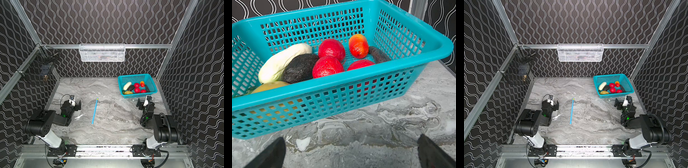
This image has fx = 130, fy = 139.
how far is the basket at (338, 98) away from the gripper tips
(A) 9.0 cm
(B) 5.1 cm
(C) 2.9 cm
(A) 9.0 cm
